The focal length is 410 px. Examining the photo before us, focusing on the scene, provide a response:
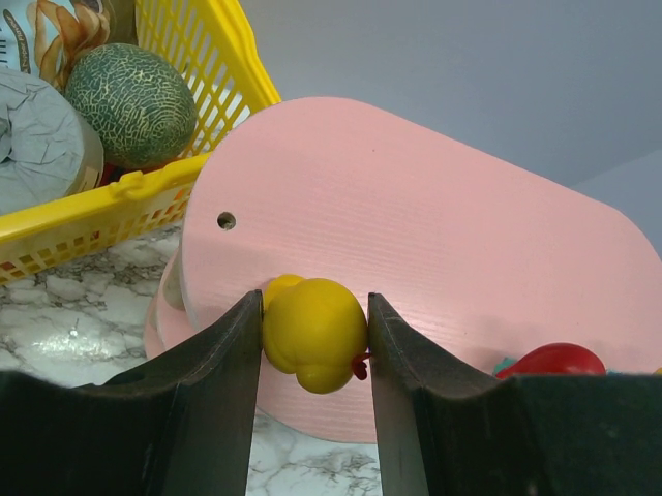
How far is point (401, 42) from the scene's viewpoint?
530 mm

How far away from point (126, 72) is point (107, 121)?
4.8cm

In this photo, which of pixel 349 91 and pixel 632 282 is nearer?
pixel 632 282

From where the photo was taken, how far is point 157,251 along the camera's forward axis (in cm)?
50.8

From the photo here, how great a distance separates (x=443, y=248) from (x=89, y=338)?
413mm

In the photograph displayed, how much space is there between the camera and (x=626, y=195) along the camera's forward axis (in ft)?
2.250

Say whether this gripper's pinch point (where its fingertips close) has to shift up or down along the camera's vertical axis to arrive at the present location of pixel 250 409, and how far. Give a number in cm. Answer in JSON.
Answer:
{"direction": "down", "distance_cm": 2.9}

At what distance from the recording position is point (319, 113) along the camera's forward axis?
215mm

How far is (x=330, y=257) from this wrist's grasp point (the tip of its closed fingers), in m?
0.052

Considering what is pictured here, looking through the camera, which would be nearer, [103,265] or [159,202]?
[159,202]

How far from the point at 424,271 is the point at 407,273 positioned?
1.2 cm

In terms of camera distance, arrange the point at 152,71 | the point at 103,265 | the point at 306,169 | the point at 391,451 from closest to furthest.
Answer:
the point at 391,451 < the point at 306,169 < the point at 152,71 < the point at 103,265

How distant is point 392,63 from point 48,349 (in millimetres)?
551

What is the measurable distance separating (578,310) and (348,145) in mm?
197

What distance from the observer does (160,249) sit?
51.0 cm

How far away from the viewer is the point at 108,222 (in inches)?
14.58

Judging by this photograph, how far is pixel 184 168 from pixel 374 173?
0.155 meters

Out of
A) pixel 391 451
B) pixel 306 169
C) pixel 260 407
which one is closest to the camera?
pixel 391 451

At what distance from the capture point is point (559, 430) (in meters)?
0.031

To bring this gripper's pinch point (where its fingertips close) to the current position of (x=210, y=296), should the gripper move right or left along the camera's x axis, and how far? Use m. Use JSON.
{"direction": "left", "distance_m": 0.045}

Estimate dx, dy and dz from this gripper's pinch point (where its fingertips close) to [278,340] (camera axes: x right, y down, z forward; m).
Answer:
(-0.012, 0.010, -0.016)

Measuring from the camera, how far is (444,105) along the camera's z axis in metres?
0.626

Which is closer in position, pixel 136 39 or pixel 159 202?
pixel 159 202

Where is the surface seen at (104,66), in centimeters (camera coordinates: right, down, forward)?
(-20.6, -16.8, 36.1)

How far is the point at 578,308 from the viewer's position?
277 millimetres

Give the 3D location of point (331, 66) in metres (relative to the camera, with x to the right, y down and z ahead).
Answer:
(-0.003, -0.267, 0.576)

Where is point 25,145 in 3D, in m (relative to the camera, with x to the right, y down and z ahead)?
(-0.204, -0.071, 0.265)
